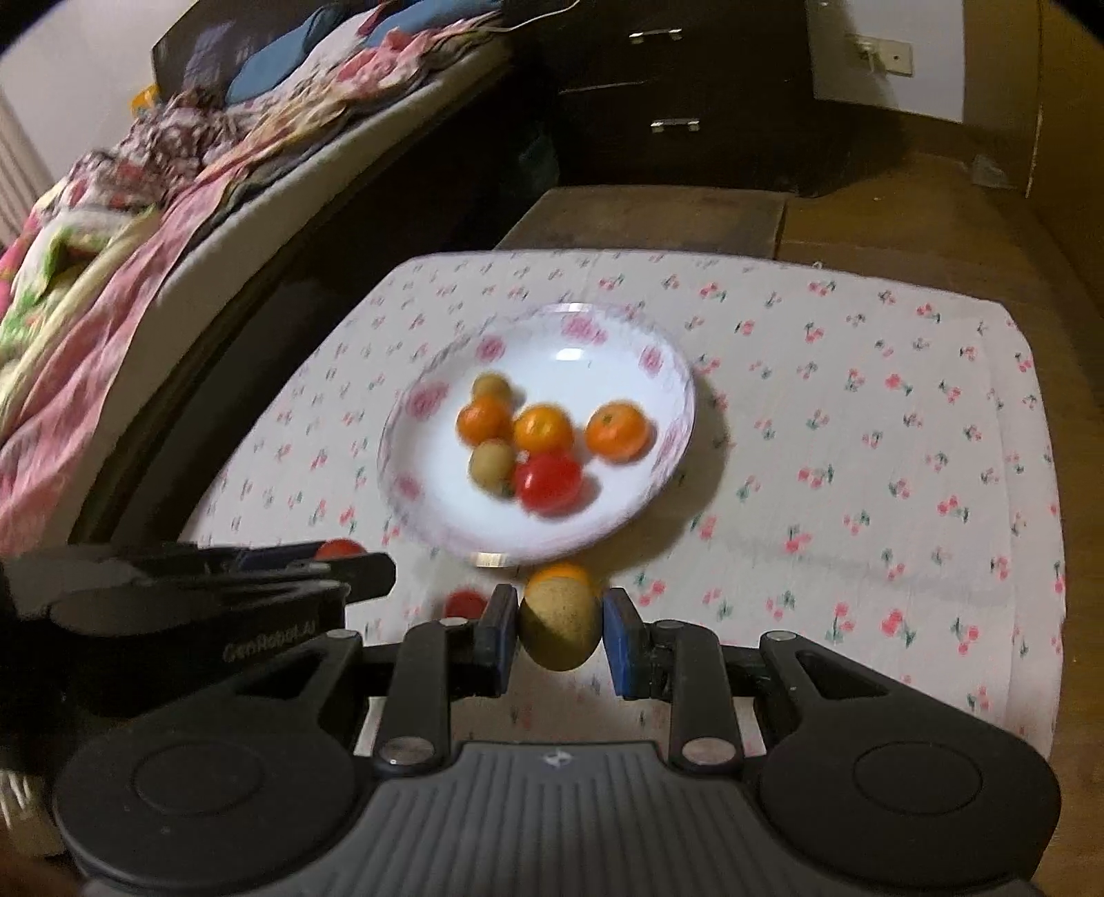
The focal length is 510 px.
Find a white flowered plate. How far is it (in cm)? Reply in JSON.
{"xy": [577, 356], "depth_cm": 33.0}
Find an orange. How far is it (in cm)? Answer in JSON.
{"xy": [619, 431], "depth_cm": 26.5}
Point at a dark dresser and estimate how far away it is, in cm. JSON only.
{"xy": [664, 92], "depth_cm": 76.0}
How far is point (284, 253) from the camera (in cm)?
45.8
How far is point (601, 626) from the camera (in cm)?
13.3
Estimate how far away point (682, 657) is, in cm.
8.4
